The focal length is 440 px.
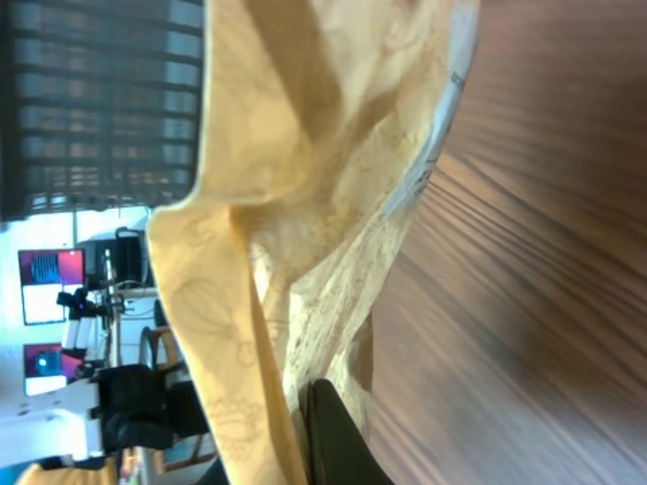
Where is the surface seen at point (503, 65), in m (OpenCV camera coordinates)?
(0.087, -0.086, 0.214)

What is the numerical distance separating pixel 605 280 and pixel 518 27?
0.122 m

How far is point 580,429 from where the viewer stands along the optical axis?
0.597 feet

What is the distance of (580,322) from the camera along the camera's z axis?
0.183 meters

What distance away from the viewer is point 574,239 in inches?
7.25

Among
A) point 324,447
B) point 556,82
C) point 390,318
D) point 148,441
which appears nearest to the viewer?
point 324,447

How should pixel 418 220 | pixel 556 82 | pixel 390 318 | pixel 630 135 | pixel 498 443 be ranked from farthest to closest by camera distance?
pixel 390 318
pixel 418 220
pixel 498 443
pixel 556 82
pixel 630 135

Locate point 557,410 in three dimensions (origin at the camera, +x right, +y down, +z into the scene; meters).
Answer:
(0.100, 0.072, 0.190)

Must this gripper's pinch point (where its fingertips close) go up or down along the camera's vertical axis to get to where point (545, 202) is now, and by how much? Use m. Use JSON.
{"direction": "up", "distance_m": 0.052}

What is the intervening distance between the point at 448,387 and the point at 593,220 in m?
0.118

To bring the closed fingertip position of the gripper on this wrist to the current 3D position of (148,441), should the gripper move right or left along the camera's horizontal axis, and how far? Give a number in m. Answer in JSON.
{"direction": "left", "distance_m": 0.183}

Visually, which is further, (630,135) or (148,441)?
(148,441)

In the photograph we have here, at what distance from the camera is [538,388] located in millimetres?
198

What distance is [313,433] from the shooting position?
7.0 centimetres

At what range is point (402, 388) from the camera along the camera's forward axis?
0.916 ft

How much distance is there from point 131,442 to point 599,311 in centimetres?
45.0

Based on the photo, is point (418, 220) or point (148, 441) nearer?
point (418, 220)

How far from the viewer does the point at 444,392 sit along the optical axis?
0.814 ft

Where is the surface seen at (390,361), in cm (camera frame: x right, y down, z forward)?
(4.4, 7.9, 29.0)

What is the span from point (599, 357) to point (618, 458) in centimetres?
3.8

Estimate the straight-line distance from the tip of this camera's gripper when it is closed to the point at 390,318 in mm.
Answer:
201

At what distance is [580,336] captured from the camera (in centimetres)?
18.3

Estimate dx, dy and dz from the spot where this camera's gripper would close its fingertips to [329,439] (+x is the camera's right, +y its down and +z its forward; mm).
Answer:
(4, -5, -29)

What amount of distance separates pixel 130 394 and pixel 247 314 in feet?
1.521

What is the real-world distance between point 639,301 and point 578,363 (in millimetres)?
36

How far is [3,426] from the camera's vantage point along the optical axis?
0.394 metres
